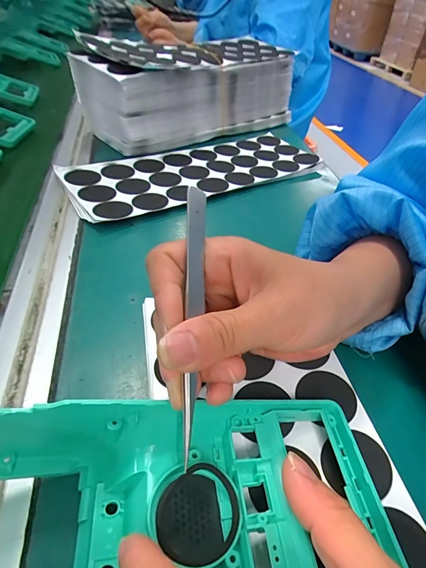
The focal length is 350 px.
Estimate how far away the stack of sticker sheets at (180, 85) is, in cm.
50.3
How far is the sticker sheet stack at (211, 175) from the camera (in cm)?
41.7
